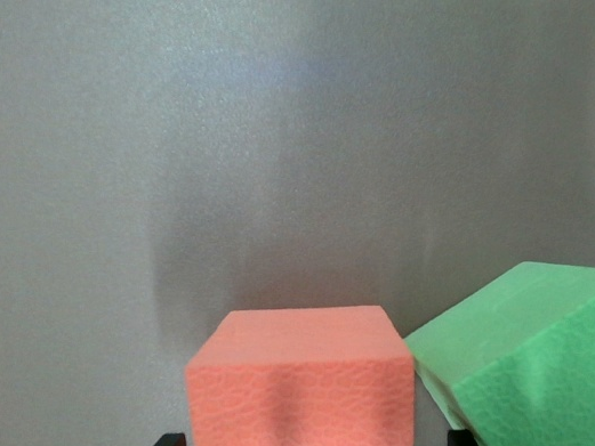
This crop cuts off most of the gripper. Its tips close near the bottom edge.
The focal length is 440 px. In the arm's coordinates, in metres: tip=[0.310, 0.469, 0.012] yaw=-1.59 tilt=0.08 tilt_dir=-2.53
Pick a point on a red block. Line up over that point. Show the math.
Red block: pixel (302, 422)
Where the gripper would land: (318, 436)
Offset right in the picture ~ -0.004 m
Offset up in the picture ~ 0.030 m
Picture right, in the arm's axes = (cos(yaw), sin(yaw)) = (cos(-1.59), sin(-1.59)) = (-0.019, -1.000)
Picture up, in the arm's axes = (-sin(yaw), cos(yaw)) = (1.000, -0.019)
Move = offset right * picture right + offset up * picture up = -0.004 * (-0.019, -1.000) + 0.030 * (1.000, -0.019) = (0.030, 0.003) m
Target = tip + move = (0.310, 0.469) + (0.030, 0.003) = (0.340, 0.472) m
Distance to move = sqrt(0.030**2 + 0.003**2) = 0.030 m
Lined up before the move (within 0.02 m)? 0.030 >= 0.02, so no
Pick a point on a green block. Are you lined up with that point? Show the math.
Green block: pixel (556, 388)
Where the gripper would land: (318, 436)
Offset right in the picture ~ 0.066 m
Offset up in the picture ~ 0.035 m
Picture right, in the arm's axes = (cos(yaw), sin(yaw)) = (cos(-1.59), sin(-1.59)) = (-0.019, -1.000)
Picture up, in the arm's axes = (-sin(yaw), cos(yaw)) = (1.000, -0.019)
Move = offset right * picture right + offset up * picture up = 0.066 * (-0.019, -1.000) + 0.035 * (1.000, -0.019) = (0.034, -0.067) m
Target = tip + move = (0.310, 0.469) + (0.034, -0.067) = (0.344, 0.402) m
Distance to move = sqrt(0.034**2 + (-0.067)**2) = 0.075 m
Lined up (within 0.02 m)? 0.075 >= 0.02, so no
